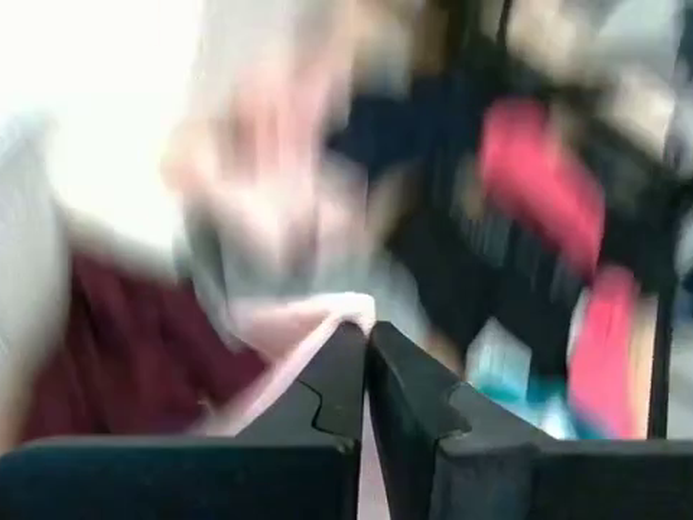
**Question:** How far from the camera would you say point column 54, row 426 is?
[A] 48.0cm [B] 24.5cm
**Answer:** B

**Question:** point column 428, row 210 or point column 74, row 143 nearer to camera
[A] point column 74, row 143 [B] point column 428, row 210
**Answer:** A

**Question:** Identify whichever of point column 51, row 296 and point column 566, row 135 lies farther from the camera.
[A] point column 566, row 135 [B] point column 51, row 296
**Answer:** A

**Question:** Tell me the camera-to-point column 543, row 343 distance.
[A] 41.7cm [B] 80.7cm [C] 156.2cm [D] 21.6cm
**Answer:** A

